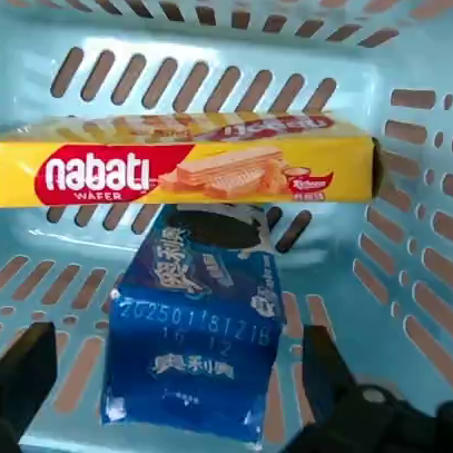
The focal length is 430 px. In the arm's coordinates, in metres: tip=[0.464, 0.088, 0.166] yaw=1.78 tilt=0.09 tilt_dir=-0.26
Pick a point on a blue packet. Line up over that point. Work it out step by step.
Blue packet: pixel (194, 348)
Going straight down, the gripper lands at: (181, 332)
Gap right in the picture ≈ 0.006 m
Gap up in the picture ≈ -0.002 m
Picture right, in the arm's axes = (cos(yaw), sin(yaw)) = (cos(1.78), sin(1.78)) = (-0.208, 0.978)
Picture up, in the arm's axes = (-sin(yaw), cos(yaw)) = (-0.978, -0.208)
Move = gap right × picture right + gap up × picture up = 0.006 × (-0.208, 0.978) + (-0.002) × (-0.978, -0.208) = (0.001, 0.006) m
Goal = tip + move = (0.464, 0.088) + (0.001, 0.006) = (0.465, 0.094) m
Length of the move = √(0.001² + 0.006²) = 0.006 m
Lined up before moving (within 0.02 m)? 0.006 < 0.02, so yes
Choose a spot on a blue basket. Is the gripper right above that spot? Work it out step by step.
Blue basket: pixel (447, 196)
Going straight down, the gripper lands at: (181, 332)
Gap right in the picture ≈ 0.121 m
Gap up in the picture ≈ 0.037 m
Picture right, in the arm's axes = (cos(yaw), sin(yaw)) = (cos(1.78), sin(1.78)) = (-0.208, 0.978)
Picture up, in the arm's axes = (-sin(yaw), cos(yaw)) = (-0.978, -0.208)
Move = gap right × picture right + gap up × picture up = 0.121 × (-0.208, 0.978) + 0.037 × (-0.978, -0.208) = (-0.061, 0.111) m
Goal = tip + move = (0.464, 0.088) + (-0.061, 0.111) = (0.403, 0.199) m
Length of the move = √((-0.061)² + 0.111²) = 0.127 m
Lined up (within 0.02 m)? 0.127 ≥ 0.02, so no
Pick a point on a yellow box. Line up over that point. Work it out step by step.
Yellow box: pixel (180, 173)
Going straight down, the gripper lands at: (181, 332)
Gap right in the picture ≈ -0.007 m
Gap up in the picture ≈ 0.046 m
Picture right, in the arm's axes = (cos(yaw), sin(yaw)) = (cos(1.78), sin(1.78)) = (-0.208, 0.978)
Picture up, in the arm's axes = (-sin(yaw), cos(yaw)) = (-0.978, -0.208)
Move = gap right × picture right + gap up × picture up = -0.007 × (-0.208, 0.978) + 0.046 × (-0.978, -0.208) = (-0.044, -0.016) m
Goal = tip + move = (0.464, 0.088) + (-0.044, -0.016) = (0.420, 0.072) m
Length of the move = √((-0.044)² + (-0.016)²) = 0.047 m
Lined up before moving (within 0.02 m)? 0.047 ≥ 0.02, so no
